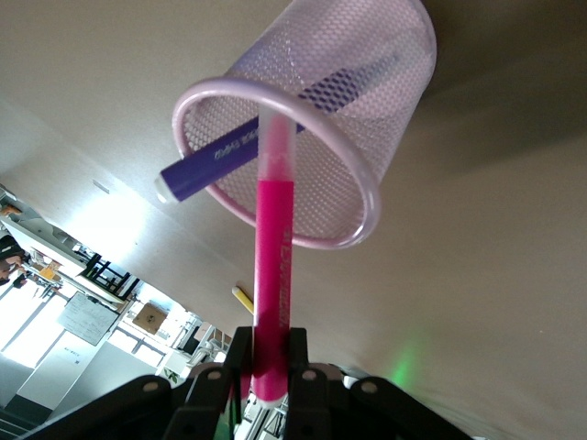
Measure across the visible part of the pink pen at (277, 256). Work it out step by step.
True size ≈ 1.3 cm
Edges: (256, 256), (291, 257)
Size in pixels = √((291 - 256)² + (257 - 256)²) = 35 px
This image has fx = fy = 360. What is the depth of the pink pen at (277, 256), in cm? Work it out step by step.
Distance = focal length × true size / size in pixels = 360 × 1.3 / 35 = 13.4 cm
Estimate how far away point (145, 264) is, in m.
0.942
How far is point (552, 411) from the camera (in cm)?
45.5
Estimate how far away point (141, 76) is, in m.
0.285
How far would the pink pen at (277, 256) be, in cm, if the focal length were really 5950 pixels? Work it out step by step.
Distance = focal length × true size / size in pixels = 5950 × 1.3 / 35 = 221.0 cm
